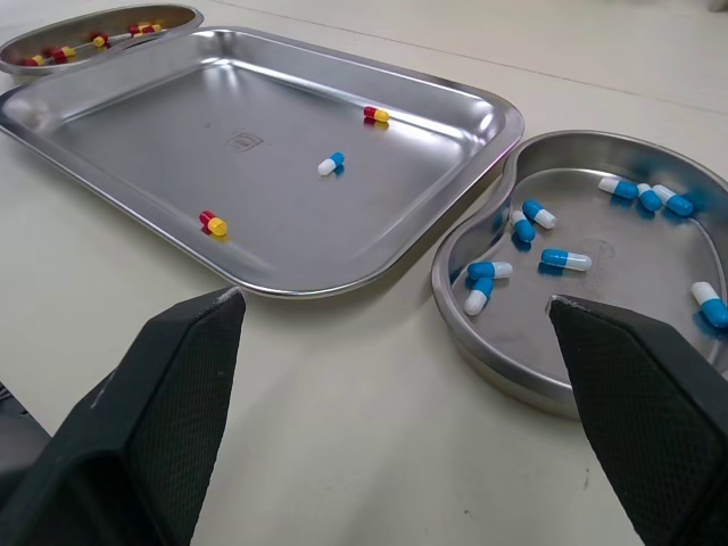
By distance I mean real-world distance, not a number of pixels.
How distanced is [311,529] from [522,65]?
1.238ft

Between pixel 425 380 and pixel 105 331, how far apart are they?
5.39 inches

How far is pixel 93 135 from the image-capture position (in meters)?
0.304

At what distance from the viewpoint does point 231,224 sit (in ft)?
0.765

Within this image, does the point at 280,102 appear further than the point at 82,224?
Yes

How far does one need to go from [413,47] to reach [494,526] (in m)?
0.395

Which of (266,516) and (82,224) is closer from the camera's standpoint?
(266,516)

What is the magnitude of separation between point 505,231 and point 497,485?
12.2 centimetres

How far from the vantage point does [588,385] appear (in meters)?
0.087

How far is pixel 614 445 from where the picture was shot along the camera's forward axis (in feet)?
0.254

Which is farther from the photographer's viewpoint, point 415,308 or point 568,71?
point 568,71

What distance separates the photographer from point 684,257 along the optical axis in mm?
205

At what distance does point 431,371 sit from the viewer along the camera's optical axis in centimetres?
16.9

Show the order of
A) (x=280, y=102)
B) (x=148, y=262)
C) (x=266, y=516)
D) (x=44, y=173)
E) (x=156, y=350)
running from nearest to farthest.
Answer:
(x=156, y=350) → (x=266, y=516) → (x=148, y=262) → (x=44, y=173) → (x=280, y=102)

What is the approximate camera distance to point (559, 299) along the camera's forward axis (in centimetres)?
10.1

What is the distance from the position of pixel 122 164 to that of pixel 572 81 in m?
0.337

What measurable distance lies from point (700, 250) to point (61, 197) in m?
0.342

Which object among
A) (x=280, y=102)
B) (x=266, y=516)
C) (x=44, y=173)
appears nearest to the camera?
(x=266, y=516)

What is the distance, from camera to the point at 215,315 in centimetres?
8.4

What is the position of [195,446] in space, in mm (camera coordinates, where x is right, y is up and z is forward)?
(-28, -28, 72)

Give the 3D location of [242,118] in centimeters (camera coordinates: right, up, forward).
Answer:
(-8.6, 11.2, 31.5)

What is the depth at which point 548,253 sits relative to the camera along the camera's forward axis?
20.2cm

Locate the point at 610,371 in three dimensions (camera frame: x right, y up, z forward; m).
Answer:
(0.044, -0.017, 0.079)
